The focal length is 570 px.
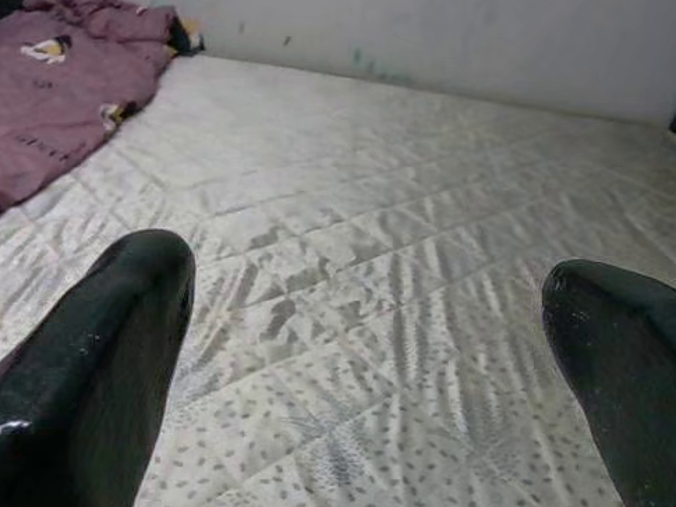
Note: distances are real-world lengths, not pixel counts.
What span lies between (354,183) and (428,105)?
0.481 metres

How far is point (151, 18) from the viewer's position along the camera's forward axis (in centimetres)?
124.7

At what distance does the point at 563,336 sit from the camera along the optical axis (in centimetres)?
9.6

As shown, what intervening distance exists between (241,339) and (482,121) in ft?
2.913

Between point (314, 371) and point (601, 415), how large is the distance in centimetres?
49.7

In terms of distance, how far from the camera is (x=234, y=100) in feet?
3.727

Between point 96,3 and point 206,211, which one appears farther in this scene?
point 96,3

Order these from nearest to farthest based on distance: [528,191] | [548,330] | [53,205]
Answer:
[548,330]
[53,205]
[528,191]

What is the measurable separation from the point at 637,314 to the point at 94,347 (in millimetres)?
68

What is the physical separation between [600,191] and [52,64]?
106.4 centimetres

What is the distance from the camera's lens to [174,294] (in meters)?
0.091

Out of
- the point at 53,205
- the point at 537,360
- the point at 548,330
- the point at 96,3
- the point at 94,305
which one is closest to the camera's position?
the point at 94,305

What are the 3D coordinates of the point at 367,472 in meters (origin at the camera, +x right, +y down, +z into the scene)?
(0.025, 0.187, 0.483)

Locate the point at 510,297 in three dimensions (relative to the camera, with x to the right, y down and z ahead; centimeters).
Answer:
(22.2, 5.7, 72.5)

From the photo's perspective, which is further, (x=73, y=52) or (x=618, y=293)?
(x=73, y=52)

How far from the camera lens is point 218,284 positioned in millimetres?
658

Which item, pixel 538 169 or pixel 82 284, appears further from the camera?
pixel 538 169

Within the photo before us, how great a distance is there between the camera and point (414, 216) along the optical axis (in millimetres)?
856

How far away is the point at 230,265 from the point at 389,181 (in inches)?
14.08

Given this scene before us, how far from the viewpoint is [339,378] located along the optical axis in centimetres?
56.6

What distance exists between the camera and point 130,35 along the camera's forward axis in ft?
4.013

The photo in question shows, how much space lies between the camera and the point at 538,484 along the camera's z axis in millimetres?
499

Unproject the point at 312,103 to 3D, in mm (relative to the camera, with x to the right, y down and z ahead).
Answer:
(-54, -319, 1189)
